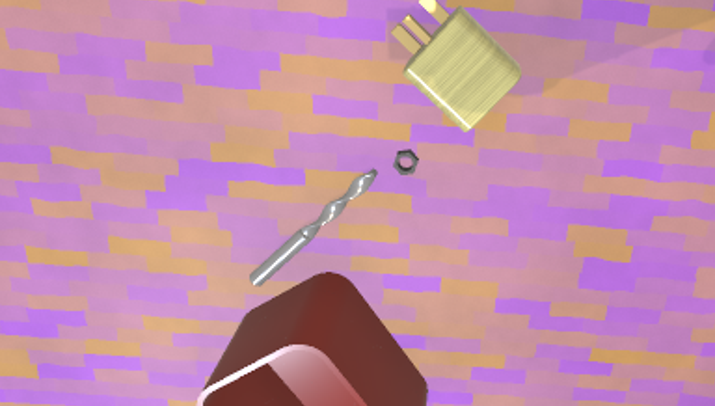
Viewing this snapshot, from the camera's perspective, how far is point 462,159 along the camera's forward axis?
16.94 inches

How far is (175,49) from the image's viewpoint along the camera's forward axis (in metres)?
0.43

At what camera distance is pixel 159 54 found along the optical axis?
437 mm

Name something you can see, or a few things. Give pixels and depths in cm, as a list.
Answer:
- charger (457, 64): 37.6 cm
- nut (401, 168): 43.4 cm

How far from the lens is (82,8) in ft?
1.43

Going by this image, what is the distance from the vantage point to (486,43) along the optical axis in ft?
1.22

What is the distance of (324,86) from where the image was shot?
16.85 inches
